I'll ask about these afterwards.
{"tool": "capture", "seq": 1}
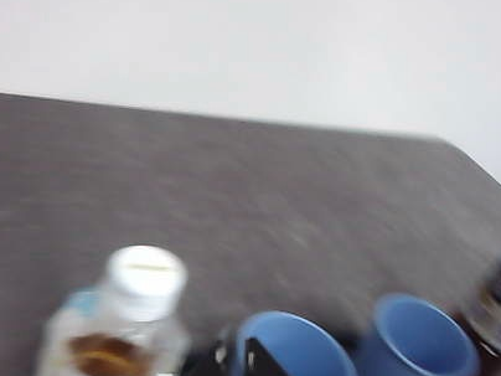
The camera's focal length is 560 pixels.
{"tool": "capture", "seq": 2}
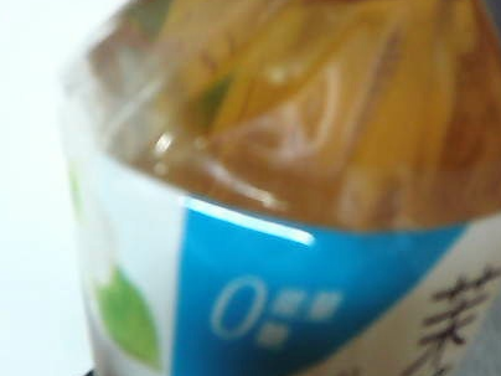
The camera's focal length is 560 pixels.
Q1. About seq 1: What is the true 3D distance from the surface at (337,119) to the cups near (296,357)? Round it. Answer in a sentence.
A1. The Euclidean distance from the surface at (337,119) to the cups near (296,357) measures 23 inches.

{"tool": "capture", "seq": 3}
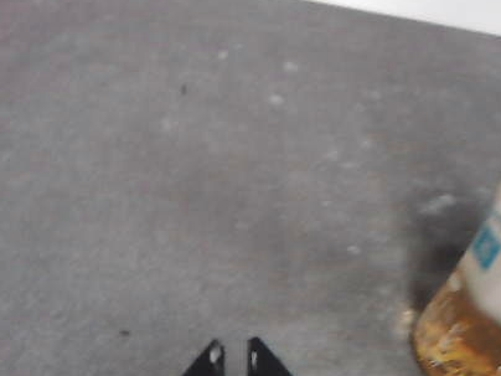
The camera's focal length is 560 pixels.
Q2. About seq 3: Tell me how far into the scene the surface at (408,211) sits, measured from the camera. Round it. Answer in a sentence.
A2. The image puts the surface at (408,211) at a depth of 15 inches.

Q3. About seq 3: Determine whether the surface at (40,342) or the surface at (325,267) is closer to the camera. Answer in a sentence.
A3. The nearer to the camera, of the surface at (40,342) and the surface at (325,267), is the surface at (40,342).

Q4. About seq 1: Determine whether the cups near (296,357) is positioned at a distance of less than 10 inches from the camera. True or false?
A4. False.

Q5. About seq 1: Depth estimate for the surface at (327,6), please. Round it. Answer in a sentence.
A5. In camera coordinates, the surface at (327,6) has a depth of 31 inches.

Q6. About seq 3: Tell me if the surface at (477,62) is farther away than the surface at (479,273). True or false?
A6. True.

